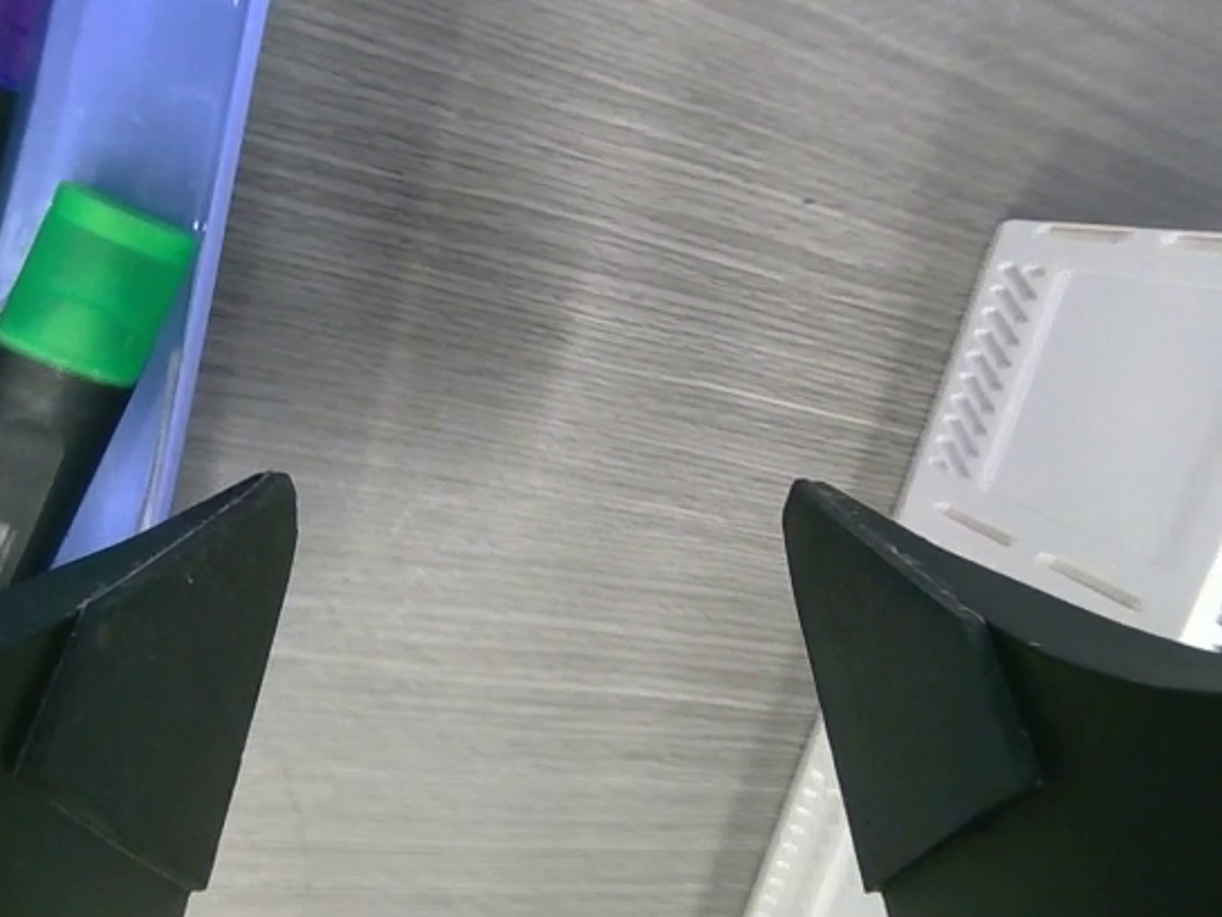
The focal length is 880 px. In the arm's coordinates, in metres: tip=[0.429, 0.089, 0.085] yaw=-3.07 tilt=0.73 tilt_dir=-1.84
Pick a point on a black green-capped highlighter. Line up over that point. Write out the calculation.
Black green-capped highlighter: pixel (66, 355)
Where the gripper would land: (456, 416)
Offset right in the picture ~ -0.080 m
Offset up in the picture ~ 0.021 m
Picture right, in the arm's axes = (cos(yaw), sin(yaw)) = (cos(-3.07), sin(-3.07)) = (-0.997, -0.072)
Picture up, in the arm's axes = (-sin(yaw), cos(yaw)) = (0.072, -0.997)
Move = offset right * picture right + offset up * picture up = -0.080 * (-0.997, -0.072) + 0.021 * (0.072, -0.997) = (0.081, -0.015) m
New position = tip + move = (0.429, 0.089) + (0.081, -0.015) = (0.510, 0.074) m
Distance to move = sqrt(0.081**2 + (-0.015)**2) = 0.082 m
Lined up before the move (within 0.02 m)? 0.082 >= 0.02, so no
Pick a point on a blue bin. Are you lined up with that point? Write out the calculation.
Blue bin: pixel (135, 108)
Where the gripper would land: (456, 416)
Offset right in the picture ~ -0.066 m
Offset up in the picture ~ 0.068 m
Picture right, in the arm's axes = (cos(yaw), sin(yaw)) = (cos(-3.07), sin(-3.07)) = (-0.997, -0.072)
Picture up, in the arm's axes = (-sin(yaw), cos(yaw)) = (0.072, -0.997)
Move = offset right * picture right + offset up * picture up = -0.066 * (-0.997, -0.072) + 0.068 * (0.072, -0.997) = (0.071, -0.063) m
New position = tip + move = (0.429, 0.089) + (0.071, -0.063) = (0.500, 0.026) m
Distance to move = sqrt(0.071**2 + (-0.063)**2) = 0.095 m
Lined up (within 0.02 m)? 0.095 >= 0.02, so no
